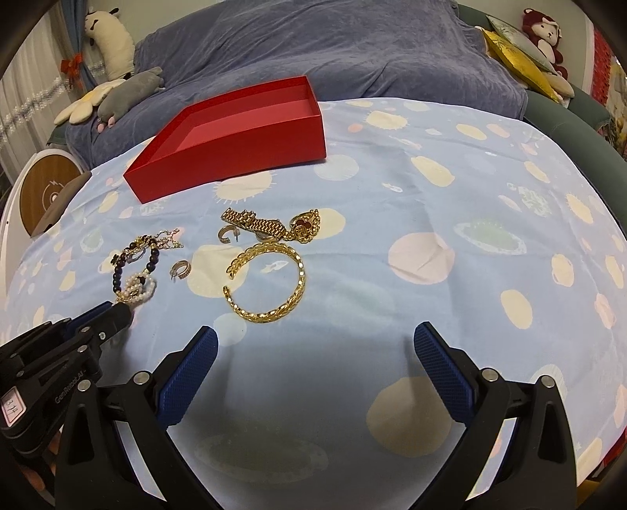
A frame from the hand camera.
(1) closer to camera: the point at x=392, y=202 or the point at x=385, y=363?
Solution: the point at x=385, y=363
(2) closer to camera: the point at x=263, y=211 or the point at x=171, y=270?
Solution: the point at x=171, y=270
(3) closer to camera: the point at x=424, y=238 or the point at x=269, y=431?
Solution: the point at x=269, y=431
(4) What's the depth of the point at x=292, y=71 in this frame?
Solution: approx. 658 millimetres
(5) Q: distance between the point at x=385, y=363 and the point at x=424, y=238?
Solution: approx. 97 millimetres
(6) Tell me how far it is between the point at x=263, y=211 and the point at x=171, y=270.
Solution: approx. 94 millimetres
